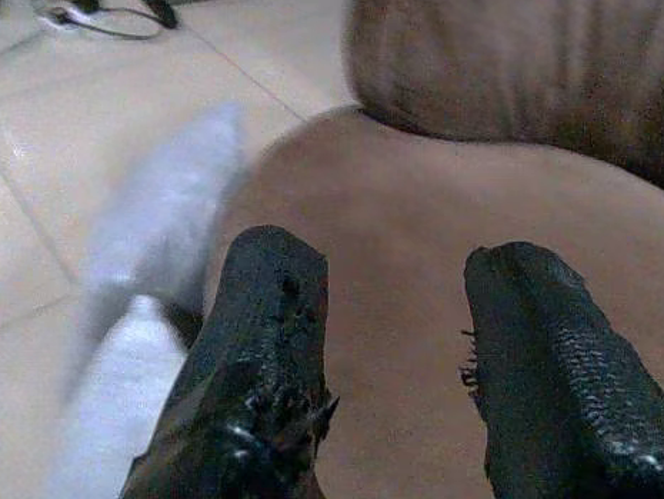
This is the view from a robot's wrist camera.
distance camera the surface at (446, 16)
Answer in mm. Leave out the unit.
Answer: 509
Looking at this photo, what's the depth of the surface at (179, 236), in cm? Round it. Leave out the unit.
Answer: 49
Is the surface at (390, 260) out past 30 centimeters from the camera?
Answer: yes
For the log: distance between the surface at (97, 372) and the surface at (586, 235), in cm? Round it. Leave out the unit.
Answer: 40
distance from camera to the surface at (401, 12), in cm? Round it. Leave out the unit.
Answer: 51
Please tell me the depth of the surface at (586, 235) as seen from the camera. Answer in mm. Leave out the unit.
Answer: 487
